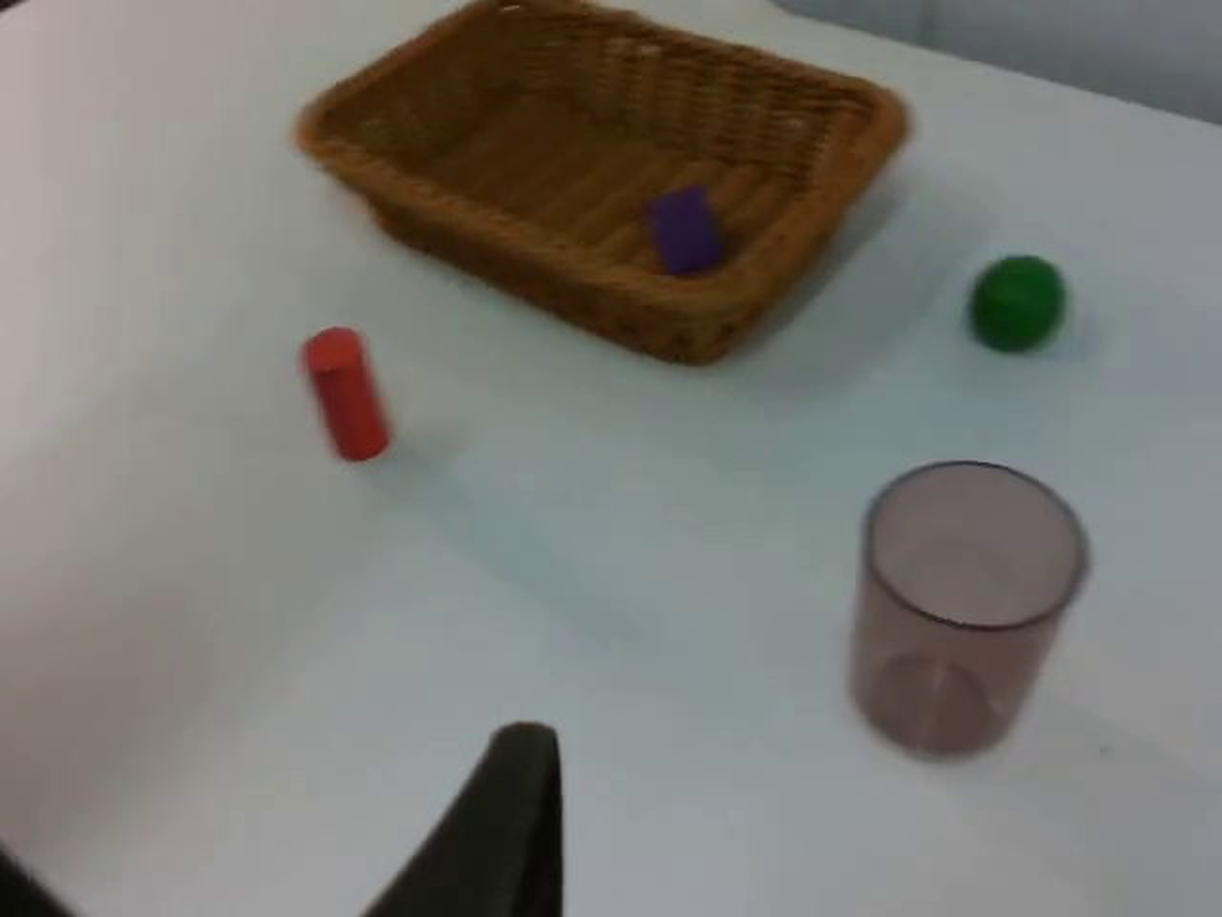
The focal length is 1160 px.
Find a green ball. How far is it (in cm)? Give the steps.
Position in the image: (1020, 297)
Opposite edges: (1018, 256), (1018, 350)
Apparent size = 350 - 256 = 94 px
Real size: about 4.4 cm
Distance from the camera = focal length * real size / apparent size = 1160 * 4.4 / 94 = 54.3 cm
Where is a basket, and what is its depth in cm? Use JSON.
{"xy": [510, 142], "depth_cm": 70.7}
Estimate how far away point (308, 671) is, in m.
0.475
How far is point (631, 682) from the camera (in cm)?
46.0
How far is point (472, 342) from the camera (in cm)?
60.2
